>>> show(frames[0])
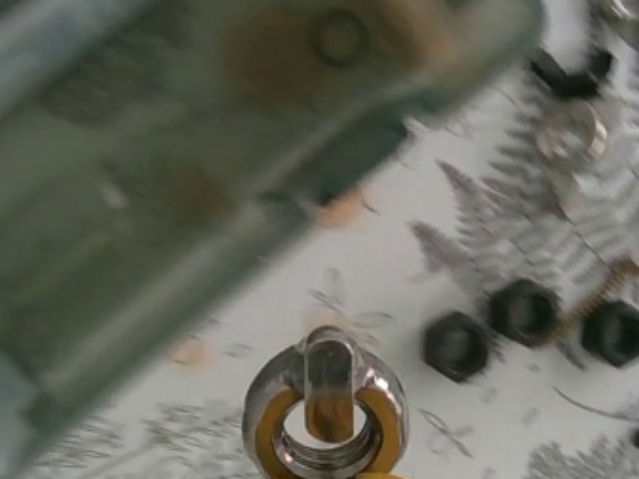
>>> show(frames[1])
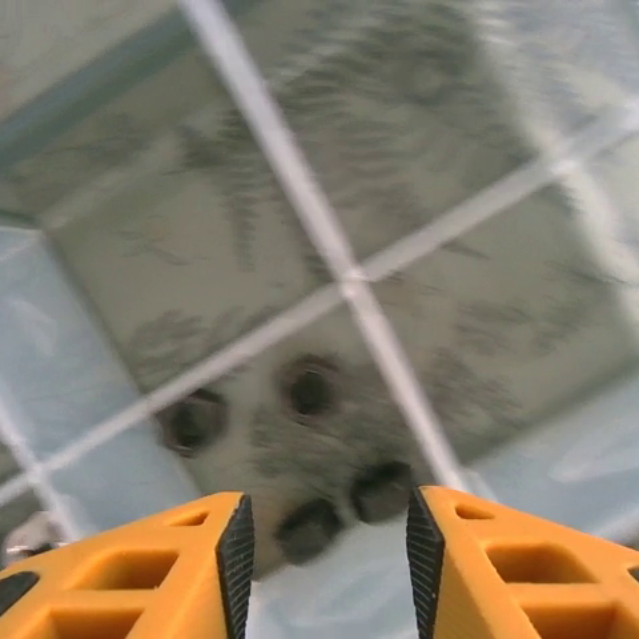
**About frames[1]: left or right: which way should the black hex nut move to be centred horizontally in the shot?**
right

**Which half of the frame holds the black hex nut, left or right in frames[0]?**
right

